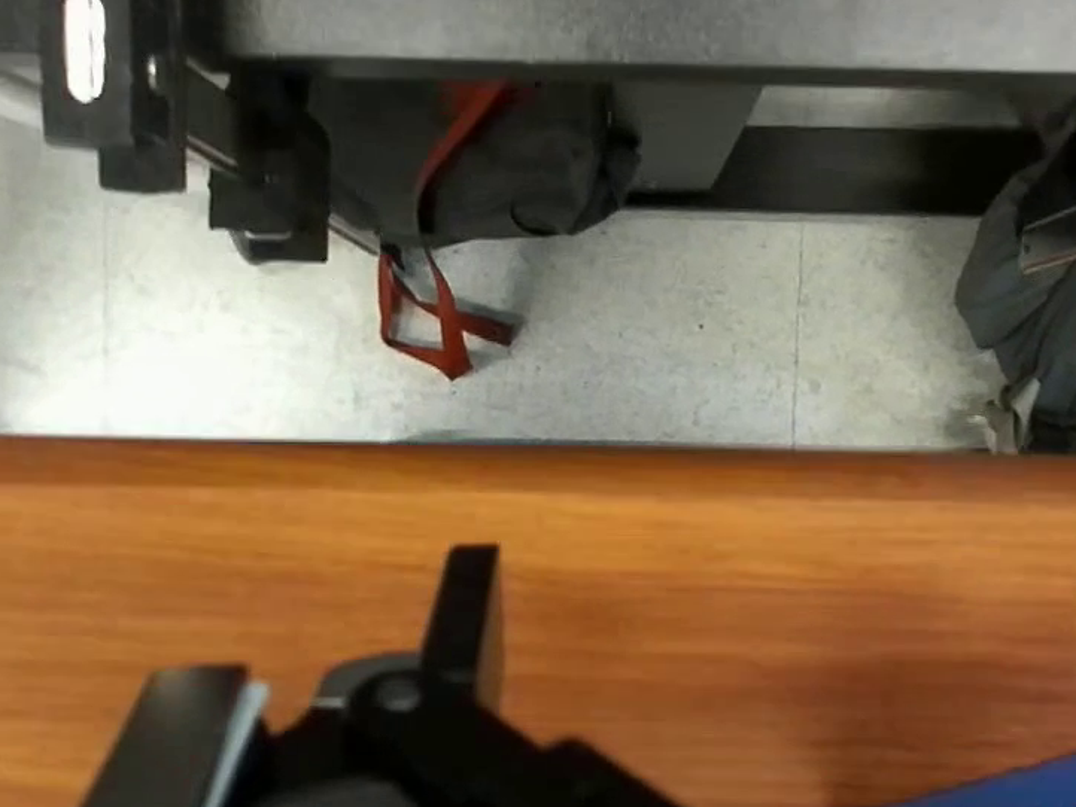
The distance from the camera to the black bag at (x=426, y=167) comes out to seventy-five centimetres.
